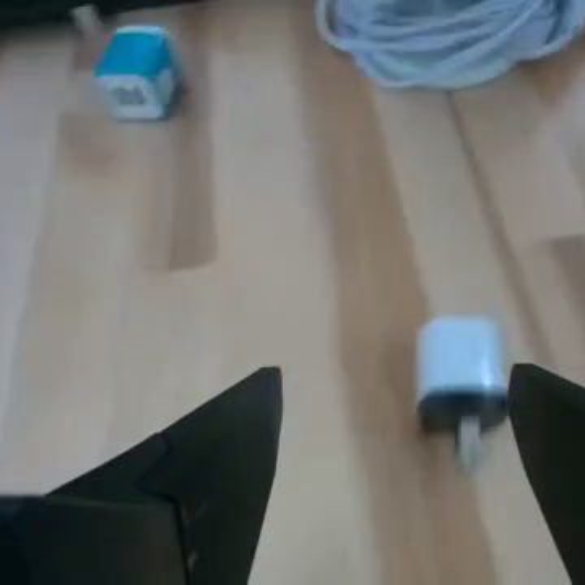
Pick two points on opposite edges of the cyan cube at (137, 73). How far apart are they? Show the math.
Actual size ~ 4.5 cm
Edge pixels: (95, 73), (181, 73)
Apparent size = 181 - 95 = 86 px
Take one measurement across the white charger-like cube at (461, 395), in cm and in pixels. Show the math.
Actual size ~ 5.5 cm
Edge pixels: (461, 316), (461, 467)
Apparent size = 467 - 316 = 151 px
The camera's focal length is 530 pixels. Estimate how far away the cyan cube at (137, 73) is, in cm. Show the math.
Distance from the camera = focal length * actual size / apparent size = 530 * 4.5 / 86 = 27.7 cm
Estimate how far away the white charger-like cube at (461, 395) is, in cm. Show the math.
Distance from the camera = focal length * actual size / apparent size = 530 * 5.5 / 151 = 19.3 cm
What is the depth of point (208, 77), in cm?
31.1
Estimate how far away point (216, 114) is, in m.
0.294
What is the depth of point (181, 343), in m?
0.221
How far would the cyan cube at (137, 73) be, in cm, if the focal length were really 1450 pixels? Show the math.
Distance from the camera = focal length * actual size / apparent size = 1450 * 4.5 / 86 = 75.9 cm
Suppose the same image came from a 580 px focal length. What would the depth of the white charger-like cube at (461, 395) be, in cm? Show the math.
Distance from the camera = focal length * actual size / apparent size = 580 * 5.5 / 151 = 21.1 cm
